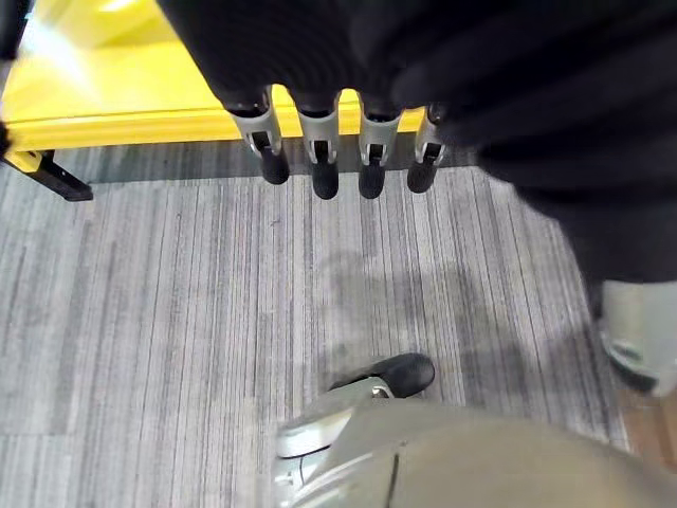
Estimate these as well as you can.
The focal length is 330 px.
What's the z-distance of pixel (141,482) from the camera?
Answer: 51.5 cm
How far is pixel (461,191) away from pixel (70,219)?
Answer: 74.9 cm
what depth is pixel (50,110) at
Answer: 43.2 cm
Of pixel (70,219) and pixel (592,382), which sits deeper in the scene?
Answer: pixel (70,219)
